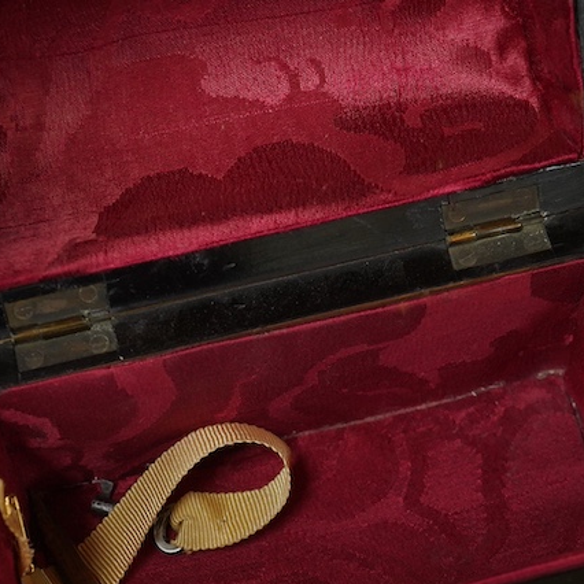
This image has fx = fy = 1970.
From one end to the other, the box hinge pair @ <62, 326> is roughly 1.0 inches.
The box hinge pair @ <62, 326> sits 18.5 inches from the camera.
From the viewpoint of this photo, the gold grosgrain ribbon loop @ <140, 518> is 19.6 inches away.
